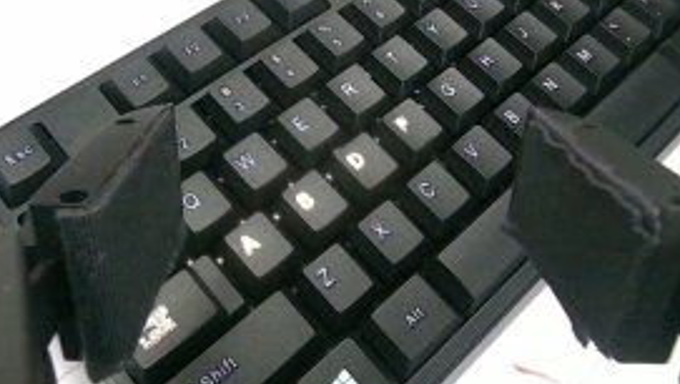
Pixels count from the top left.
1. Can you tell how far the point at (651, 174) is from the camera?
85 millimetres
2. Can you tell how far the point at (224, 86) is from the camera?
154 millimetres
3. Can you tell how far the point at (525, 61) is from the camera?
178 millimetres
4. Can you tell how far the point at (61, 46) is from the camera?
179 millimetres
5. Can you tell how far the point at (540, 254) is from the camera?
103 millimetres
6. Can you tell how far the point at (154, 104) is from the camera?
150 millimetres
